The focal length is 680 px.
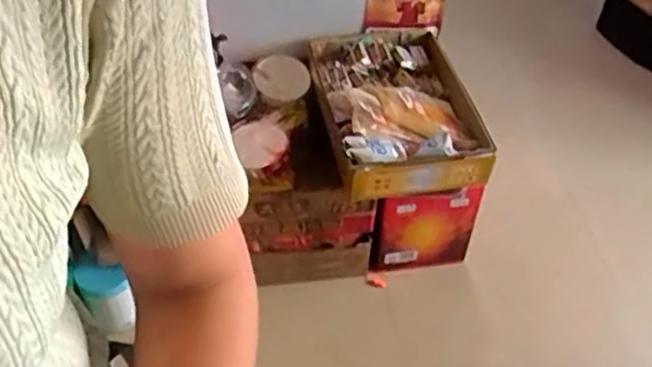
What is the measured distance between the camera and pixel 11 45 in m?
0.215

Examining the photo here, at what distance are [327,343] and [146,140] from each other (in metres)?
1.338

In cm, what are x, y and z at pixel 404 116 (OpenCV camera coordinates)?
(16.6, -14.2, 144.1)

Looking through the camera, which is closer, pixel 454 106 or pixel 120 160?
pixel 120 160

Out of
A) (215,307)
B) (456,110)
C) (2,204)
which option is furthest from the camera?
(456,110)

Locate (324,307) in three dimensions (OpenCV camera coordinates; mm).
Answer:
(-4, 298, 1642)

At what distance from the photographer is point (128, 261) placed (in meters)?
0.411

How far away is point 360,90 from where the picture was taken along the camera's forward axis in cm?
149.9

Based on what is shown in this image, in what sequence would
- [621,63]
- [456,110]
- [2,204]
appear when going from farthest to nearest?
[621,63]
[456,110]
[2,204]

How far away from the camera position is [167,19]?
276 mm

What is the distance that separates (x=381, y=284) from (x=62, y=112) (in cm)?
153.3

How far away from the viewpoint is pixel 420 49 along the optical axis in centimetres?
162.0

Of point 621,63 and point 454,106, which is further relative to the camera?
point 621,63

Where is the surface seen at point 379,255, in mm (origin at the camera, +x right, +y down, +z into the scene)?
(134, 181, 1717)

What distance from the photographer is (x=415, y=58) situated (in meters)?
1.602

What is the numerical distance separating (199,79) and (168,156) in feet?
0.128

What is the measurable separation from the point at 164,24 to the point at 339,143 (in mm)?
1158

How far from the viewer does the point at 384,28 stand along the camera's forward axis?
5.371ft

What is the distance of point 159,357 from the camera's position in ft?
1.310

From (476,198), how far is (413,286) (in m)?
0.295

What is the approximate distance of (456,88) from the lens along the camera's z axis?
5.175 feet

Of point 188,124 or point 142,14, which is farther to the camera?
point 188,124

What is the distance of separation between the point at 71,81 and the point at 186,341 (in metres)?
0.197
